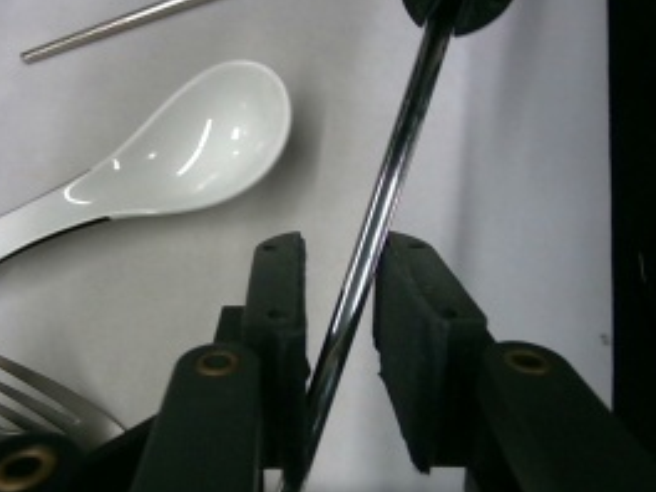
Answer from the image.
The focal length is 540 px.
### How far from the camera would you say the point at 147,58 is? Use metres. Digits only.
0.190

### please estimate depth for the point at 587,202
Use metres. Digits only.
0.166

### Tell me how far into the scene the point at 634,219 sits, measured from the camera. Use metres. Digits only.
0.236

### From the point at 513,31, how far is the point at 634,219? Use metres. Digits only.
0.106

